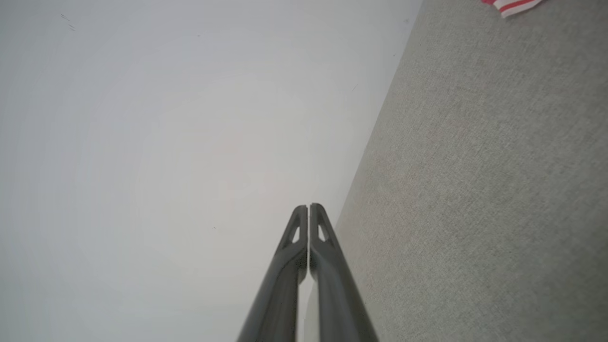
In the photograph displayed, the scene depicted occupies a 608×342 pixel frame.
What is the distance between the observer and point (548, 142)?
4.96 inches

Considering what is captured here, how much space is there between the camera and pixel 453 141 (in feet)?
0.647

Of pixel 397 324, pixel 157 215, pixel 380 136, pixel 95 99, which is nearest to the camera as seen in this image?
pixel 397 324

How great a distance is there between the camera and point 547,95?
0.424ft

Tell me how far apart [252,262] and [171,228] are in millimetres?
253

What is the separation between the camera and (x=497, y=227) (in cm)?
14.8

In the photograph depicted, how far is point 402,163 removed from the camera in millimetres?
270

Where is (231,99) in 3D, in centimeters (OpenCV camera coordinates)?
(-15.1, -15.1, 49.5)

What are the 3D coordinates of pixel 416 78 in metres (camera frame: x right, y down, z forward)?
(0.137, -0.111, 0.278)

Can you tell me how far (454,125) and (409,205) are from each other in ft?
0.290

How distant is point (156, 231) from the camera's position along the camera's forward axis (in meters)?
0.613

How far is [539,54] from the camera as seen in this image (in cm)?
13.7

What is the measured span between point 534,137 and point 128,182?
0.691m

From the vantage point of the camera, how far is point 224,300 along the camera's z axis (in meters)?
0.764

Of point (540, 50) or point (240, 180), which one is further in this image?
point (240, 180)

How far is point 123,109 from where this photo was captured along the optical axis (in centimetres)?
48.1

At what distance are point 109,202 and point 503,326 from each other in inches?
28.65

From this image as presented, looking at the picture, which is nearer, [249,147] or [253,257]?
[249,147]

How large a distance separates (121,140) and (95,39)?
20.2 cm

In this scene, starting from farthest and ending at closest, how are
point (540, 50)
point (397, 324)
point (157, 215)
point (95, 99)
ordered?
1. point (157, 215)
2. point (95, 99)
3. point (397, 324)
4. point (540, 50)

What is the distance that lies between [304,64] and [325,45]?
59mm

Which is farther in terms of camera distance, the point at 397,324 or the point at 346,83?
the point at 346,83

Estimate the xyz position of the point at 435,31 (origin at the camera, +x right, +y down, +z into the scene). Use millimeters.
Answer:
(149, -156, 257)
